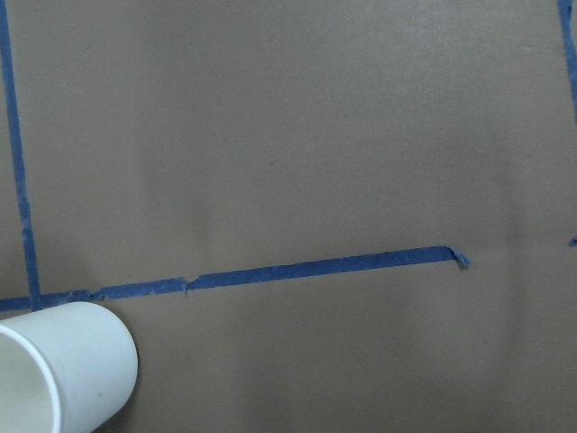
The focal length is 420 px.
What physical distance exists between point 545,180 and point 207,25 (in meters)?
0.248

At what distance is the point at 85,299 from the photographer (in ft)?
1.038

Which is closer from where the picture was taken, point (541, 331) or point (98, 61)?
point (541, 331)

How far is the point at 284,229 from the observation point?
28.6 cm

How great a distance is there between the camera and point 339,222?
0.915 feet

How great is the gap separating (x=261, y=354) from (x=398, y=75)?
209 mm

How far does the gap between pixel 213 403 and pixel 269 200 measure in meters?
0.149

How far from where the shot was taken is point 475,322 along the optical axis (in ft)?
0.857

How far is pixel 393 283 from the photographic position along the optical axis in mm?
271

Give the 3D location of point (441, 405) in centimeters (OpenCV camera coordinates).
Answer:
(9.7, 12.1, 26.5)

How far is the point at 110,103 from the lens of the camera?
314 millimetres

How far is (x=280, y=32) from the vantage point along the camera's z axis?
0.288 meters

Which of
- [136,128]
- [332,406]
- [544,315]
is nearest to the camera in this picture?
[544,315]

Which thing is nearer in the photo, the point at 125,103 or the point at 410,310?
the point at 410,310

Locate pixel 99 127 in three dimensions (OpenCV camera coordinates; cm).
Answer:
(-14.4, -6.6, 31.6)

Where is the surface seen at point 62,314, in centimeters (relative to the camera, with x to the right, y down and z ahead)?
(-15.0, 6.6, 27.5)

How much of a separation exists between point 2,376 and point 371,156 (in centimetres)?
28.5

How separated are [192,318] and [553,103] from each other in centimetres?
27.5

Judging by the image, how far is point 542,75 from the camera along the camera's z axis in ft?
0.835

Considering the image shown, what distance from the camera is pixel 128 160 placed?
31.1 cm

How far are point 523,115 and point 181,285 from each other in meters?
0.253

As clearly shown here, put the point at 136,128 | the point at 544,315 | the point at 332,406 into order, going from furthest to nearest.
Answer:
the point at 136,128, the point at 332,406, the point at 544,315
